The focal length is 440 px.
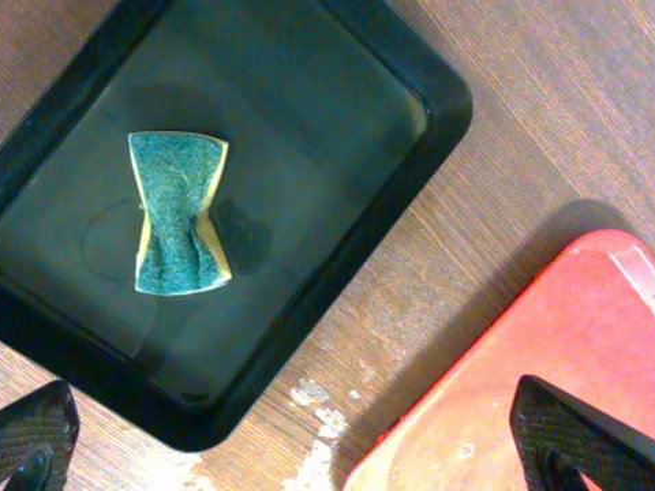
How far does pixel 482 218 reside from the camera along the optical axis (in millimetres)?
322

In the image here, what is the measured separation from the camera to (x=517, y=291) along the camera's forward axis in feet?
1.11

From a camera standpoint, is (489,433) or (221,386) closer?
(221,386)

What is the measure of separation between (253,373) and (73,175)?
16.2 cm

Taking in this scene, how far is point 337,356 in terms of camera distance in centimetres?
30.7

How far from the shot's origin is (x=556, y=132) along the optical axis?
1.075ft

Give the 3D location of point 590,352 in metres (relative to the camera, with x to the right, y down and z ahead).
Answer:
(0.205, 0.084, 0.360)

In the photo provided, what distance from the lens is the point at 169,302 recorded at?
0.890 feet

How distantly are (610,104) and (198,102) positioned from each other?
11.58 inches

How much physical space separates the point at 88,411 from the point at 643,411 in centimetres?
42.8

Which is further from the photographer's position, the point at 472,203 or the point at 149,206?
the point at 472,203

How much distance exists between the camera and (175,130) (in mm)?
259

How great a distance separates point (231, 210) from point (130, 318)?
9.1 cm

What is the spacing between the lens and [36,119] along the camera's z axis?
21.3cm

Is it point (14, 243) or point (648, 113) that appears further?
point (648, 113)

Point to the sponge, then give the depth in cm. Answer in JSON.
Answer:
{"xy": [180, 212], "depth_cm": 24.6}

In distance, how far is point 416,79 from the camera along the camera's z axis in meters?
0.29

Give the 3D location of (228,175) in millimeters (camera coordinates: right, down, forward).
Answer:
(-61, -43, 271)
